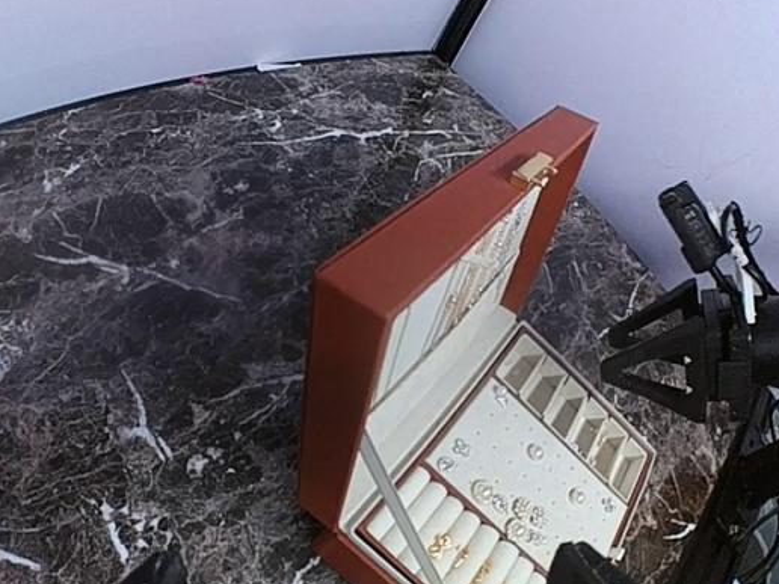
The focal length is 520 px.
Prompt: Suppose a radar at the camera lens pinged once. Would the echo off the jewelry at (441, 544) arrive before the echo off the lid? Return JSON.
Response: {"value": "no"}

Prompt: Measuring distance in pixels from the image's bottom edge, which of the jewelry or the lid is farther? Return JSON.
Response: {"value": "the lid"}

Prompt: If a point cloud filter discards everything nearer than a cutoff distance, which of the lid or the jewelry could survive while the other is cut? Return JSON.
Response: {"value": "the jewelry"}

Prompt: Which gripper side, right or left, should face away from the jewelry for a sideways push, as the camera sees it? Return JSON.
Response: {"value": "left"}

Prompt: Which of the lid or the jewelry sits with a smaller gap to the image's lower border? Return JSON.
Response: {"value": "the jewelry"}

